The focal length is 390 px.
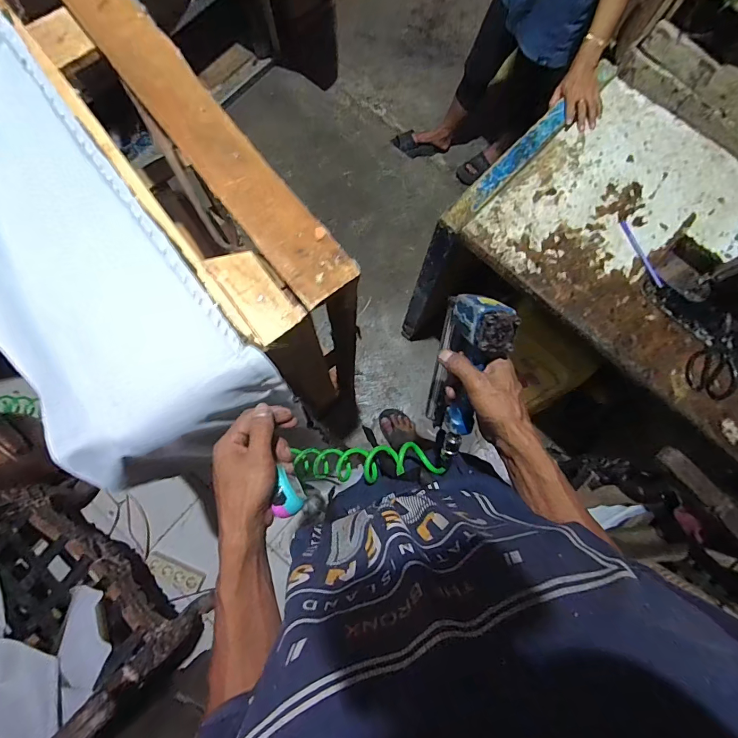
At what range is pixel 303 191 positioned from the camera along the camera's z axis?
5.218 feet

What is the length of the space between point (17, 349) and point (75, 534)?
2.693ft

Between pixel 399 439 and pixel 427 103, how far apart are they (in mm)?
1515

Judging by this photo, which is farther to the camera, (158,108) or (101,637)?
(101,637)

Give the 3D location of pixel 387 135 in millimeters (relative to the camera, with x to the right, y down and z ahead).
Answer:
(85, -1052, 1768)

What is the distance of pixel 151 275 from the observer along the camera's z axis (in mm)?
486

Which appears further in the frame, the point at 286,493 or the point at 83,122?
the point at 83,122

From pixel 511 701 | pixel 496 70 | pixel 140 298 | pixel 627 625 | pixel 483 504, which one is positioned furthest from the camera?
pixel 496 70

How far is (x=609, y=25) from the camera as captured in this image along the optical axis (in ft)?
2.681

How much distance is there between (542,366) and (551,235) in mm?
386

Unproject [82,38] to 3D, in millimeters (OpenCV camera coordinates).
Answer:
(-423, -489, 580)

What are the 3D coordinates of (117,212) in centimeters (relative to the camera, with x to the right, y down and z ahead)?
(-31.8, -19.8, 49.7)

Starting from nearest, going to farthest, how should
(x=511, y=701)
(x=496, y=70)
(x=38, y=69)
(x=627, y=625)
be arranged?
(x=511, y=701) < (x=627, y=625) < (x=38, y=69) < (x=496, y=70)

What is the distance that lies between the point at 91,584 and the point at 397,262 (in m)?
1.410

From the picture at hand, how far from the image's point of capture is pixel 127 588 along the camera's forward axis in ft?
3.316

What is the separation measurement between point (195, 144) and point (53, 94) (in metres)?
0.202

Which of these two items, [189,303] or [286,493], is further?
[189,303]

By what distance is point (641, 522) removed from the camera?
1024 mm

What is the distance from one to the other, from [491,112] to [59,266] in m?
1.595

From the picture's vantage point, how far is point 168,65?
1.792ft

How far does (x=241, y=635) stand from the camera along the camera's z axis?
14.16 inches

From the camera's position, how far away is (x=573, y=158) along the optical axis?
855 millimetres

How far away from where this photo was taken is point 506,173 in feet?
2.714
